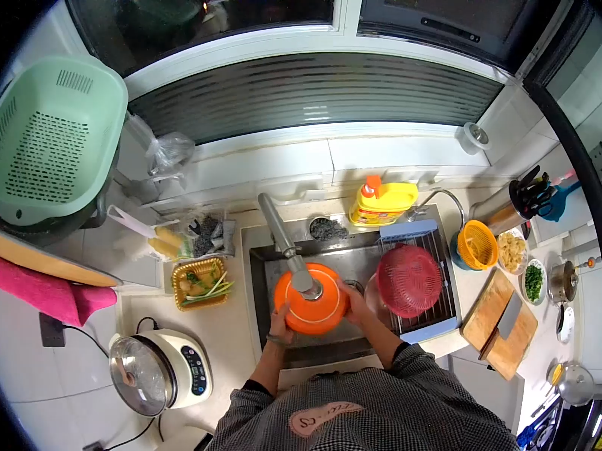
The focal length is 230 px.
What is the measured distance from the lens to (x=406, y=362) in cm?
35.6

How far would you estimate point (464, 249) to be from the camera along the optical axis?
0.563 metres

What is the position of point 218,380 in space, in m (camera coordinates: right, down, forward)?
(-0.265, 0.464, 0.558)

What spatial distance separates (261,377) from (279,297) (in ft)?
0.691

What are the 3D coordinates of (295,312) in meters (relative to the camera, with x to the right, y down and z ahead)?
(-0.016, 0.215, 0.547)

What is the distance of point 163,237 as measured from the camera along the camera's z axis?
0.373 meters

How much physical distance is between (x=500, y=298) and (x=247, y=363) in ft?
2.884

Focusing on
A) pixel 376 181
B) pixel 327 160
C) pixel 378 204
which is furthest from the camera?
pixel 327 160

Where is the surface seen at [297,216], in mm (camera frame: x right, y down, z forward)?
(-12, -28, 700)

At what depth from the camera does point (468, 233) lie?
624 mm

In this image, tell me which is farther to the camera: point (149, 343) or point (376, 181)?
point (149, 343)

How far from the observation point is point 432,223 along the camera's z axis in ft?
2.317

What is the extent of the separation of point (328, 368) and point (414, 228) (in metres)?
0.514

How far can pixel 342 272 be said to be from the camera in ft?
2.787

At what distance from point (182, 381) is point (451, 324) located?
0.854 metres

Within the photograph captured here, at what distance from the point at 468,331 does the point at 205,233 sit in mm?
872

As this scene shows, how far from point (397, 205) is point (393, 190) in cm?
4.7

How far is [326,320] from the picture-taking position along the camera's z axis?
0.548 metres

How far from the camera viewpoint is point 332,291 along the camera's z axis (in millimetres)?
574

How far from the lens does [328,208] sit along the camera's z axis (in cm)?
71.8

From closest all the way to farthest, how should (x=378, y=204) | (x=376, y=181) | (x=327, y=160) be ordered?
(x=376, y=181) → (x=378, y=204) → (x=327, y=160)
